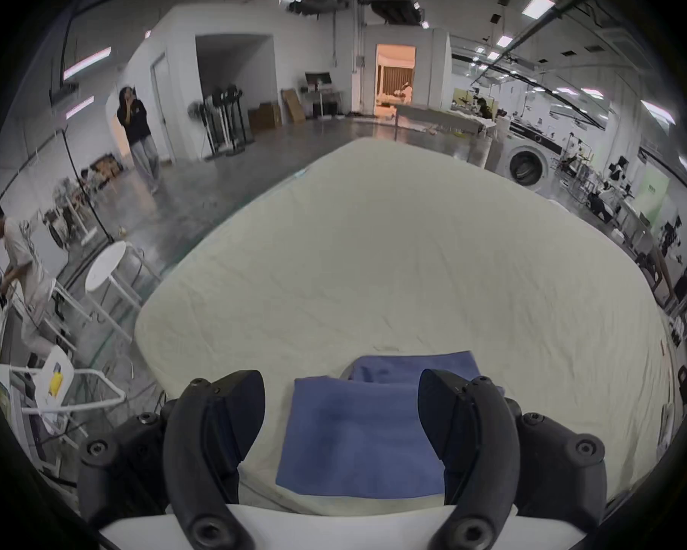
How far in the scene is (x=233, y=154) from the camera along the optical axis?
9.050 ft

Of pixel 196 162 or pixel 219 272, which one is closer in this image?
pixel 219 272

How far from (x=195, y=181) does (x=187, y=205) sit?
2.325 feet

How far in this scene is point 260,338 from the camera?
10.37 inches

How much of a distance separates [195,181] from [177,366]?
9.743 feet

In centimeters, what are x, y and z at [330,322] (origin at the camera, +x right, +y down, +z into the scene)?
(-1.7, 6.4, 28.4)

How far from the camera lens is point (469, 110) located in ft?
13.66

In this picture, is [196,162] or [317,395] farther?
[196,162]

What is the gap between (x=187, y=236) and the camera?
147.7cm

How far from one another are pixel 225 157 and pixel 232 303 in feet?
11.75

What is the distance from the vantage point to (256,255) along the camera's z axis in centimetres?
36.3

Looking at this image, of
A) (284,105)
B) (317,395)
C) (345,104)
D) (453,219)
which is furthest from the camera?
(345,104)

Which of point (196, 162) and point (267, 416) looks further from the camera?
point (196, 162)

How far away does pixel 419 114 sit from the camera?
145.2 centimetres

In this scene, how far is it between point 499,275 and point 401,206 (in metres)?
0.27

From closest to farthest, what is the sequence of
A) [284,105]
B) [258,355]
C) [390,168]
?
[258,355] < [390,168] < [284,105]

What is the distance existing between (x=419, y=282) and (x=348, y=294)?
121 mm

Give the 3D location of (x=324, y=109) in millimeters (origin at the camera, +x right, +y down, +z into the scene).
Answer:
(-488, -4343, 4523)

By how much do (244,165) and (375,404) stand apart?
3.01 metres

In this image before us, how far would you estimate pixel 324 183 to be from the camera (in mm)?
557

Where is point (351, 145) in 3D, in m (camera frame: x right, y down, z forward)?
(0.037, -0.561, 0.823)

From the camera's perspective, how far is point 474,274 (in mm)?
350

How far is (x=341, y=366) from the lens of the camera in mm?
245
